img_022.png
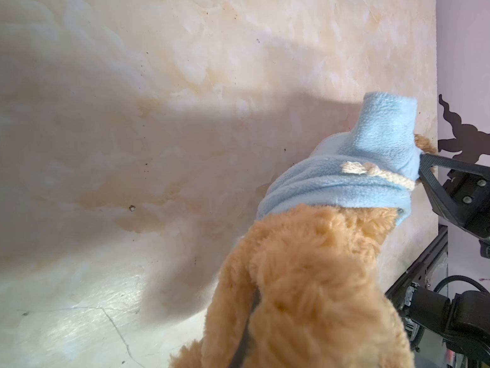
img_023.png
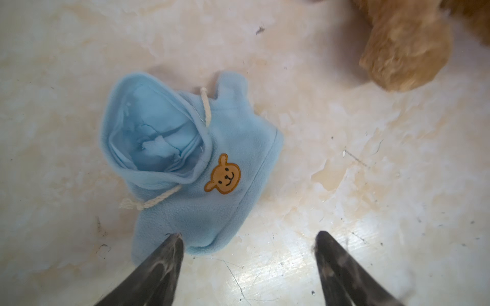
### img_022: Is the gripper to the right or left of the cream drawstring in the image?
left

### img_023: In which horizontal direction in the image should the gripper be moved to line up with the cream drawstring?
left

